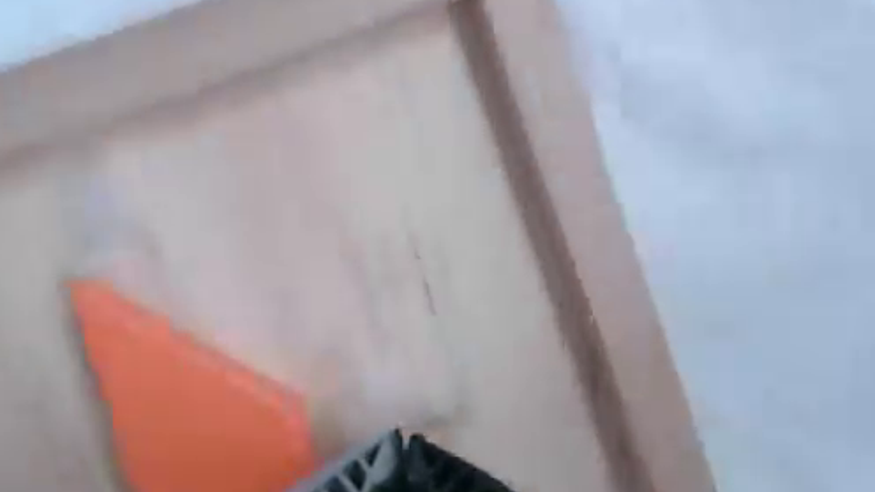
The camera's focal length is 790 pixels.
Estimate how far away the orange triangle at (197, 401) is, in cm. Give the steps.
True size ≈ 2.4 cm
Endpoints: (112, 434), (267, 375)
Size in pixels = √((267 − 112)² + (434 − 375)²) = 166 px
Distance = focal length × true size / size in pixels = 790 × 2.4 / 166 = 11.4 cm
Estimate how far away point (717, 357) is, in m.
0.133
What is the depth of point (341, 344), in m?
0.124
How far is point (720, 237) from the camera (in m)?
0.131
